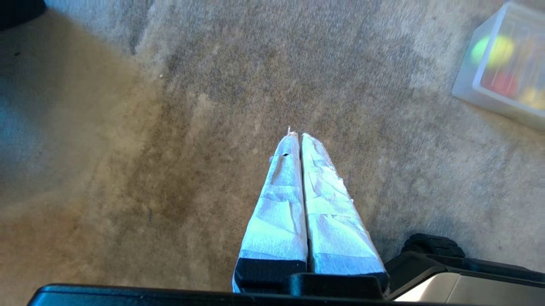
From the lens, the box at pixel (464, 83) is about 566 mm away.
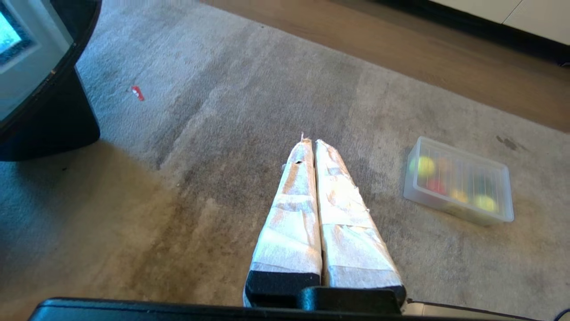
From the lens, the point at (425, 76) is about 1111 mm away.
